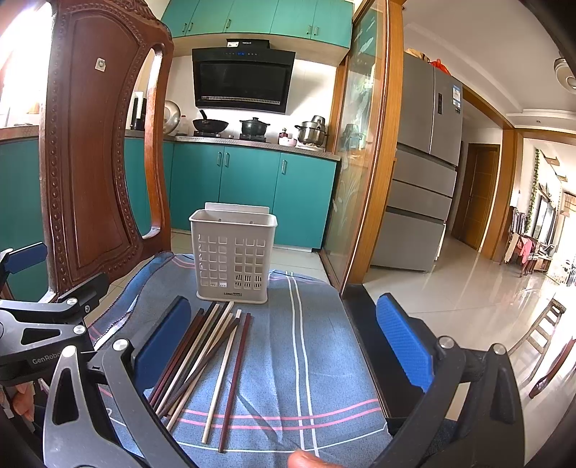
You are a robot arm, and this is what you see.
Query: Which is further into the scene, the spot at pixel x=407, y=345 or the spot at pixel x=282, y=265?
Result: the spot at pixel x=282, y=265
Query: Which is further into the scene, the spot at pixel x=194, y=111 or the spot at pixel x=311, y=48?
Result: the spot at pixel x=194, y=111
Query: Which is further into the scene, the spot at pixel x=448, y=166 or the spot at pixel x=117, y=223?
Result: the spot at pixel x=448, y=166
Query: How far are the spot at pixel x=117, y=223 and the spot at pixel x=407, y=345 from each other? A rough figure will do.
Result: 0.4 m
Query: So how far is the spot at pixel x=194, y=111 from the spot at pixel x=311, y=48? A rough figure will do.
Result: 1.3 m
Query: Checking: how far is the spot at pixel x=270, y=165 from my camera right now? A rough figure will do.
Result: 1.6 m
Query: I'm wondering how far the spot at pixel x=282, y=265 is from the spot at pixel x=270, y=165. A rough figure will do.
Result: 0.7 m
